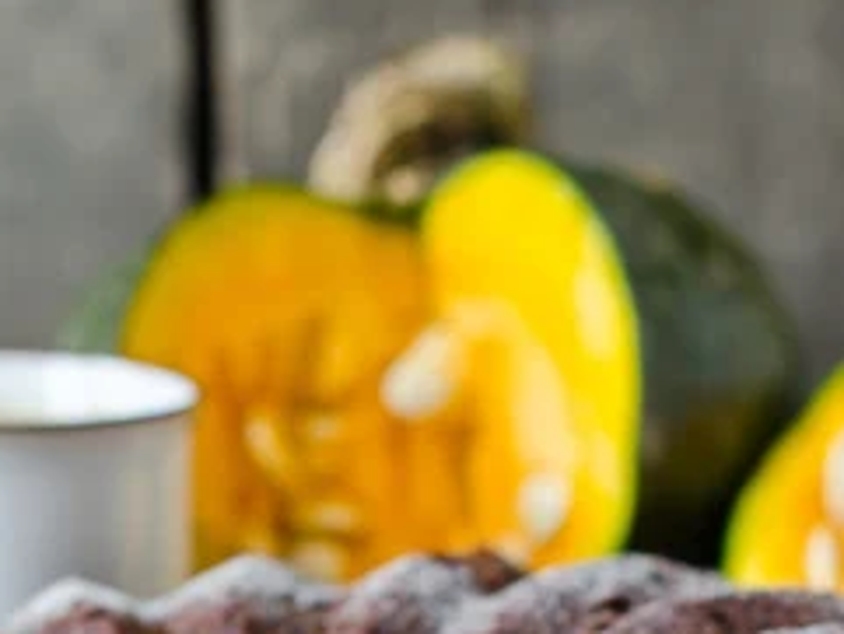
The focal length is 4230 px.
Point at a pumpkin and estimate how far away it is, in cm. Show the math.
Position in the image: (457, 366)
Endpoints: (71, 338), (793, 373)
Span in pixels = √((793 − 71)² + (373 − 338)²) = 723 px
True span ≈ 15.2 cm
Distance = focal length × true span ÷ span in pixels = 4230 × 15.2 ÷ 723 = 88.9 cm
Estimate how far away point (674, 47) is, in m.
1.02
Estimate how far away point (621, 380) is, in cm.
85.7
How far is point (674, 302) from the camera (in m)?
0.87
